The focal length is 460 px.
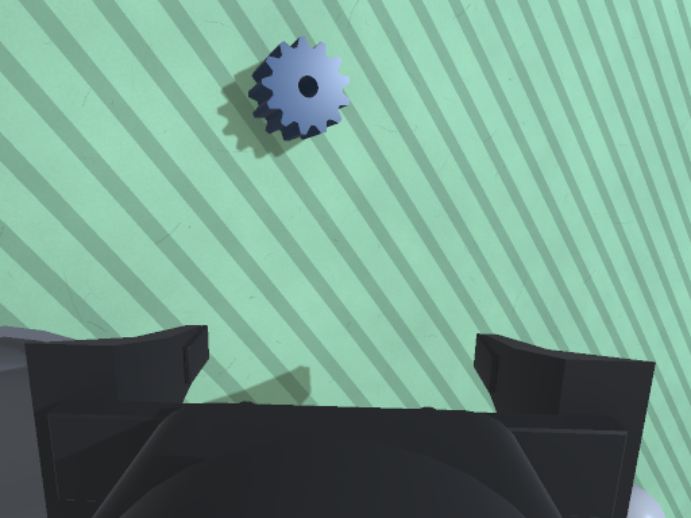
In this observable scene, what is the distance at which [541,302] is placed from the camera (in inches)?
9.74

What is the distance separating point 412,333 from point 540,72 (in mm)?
145

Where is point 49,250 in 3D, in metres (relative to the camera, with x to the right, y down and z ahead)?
(-0.098, -0.003, 0.150)

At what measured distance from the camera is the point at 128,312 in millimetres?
162

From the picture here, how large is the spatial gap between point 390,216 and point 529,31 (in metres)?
0.116

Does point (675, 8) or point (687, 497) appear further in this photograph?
point (687, 497)

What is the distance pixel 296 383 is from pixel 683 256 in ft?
0.875

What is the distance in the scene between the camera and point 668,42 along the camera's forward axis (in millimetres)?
264

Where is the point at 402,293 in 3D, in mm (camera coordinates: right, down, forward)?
(26, 16, 210)

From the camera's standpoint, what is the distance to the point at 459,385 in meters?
0.230

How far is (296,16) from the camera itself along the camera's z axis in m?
0.174

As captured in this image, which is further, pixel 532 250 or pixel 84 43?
pixel 532 250

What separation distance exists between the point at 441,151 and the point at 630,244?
5.79 inches

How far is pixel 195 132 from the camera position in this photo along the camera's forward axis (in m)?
0.164

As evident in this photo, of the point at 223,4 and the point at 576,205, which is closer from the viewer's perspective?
the point at 223,4

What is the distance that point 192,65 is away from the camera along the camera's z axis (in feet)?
0.528

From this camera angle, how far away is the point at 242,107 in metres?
0.170
